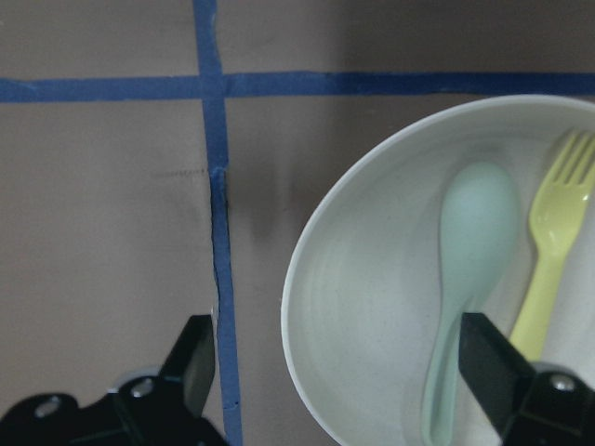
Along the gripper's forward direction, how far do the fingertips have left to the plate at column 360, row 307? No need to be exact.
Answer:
7 cm
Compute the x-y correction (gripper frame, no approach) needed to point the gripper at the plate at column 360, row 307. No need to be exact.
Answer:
right 2 cm, then down 2 cm
